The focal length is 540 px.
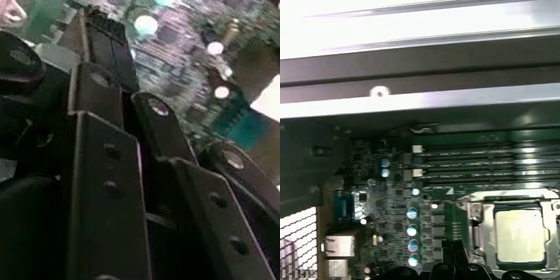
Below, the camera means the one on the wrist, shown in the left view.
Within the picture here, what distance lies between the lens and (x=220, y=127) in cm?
24.3

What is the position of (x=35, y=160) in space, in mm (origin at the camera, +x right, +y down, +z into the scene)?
(-22, 4, 110)

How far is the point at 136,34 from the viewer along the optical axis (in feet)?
0.685

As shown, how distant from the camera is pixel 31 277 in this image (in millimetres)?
74

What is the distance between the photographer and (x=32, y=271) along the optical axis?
75 mm

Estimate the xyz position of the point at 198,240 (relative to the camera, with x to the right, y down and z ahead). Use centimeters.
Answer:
(0.9, 1.6, 9.2)

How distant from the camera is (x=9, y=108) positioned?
0.108m

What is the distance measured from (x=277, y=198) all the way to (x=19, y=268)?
0.066 metres

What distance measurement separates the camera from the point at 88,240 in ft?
0.245

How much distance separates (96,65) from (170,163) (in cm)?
3.5

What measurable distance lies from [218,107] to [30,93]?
0.453 feet

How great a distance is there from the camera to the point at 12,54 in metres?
0.111

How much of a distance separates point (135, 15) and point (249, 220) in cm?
10.6

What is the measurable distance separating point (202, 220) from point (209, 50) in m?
0.123

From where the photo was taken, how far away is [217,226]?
0.307 ft

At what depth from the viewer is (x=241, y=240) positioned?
0.094 metres

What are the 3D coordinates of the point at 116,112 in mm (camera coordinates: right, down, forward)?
(-5, -6, 116)

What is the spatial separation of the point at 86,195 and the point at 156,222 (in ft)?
0.067
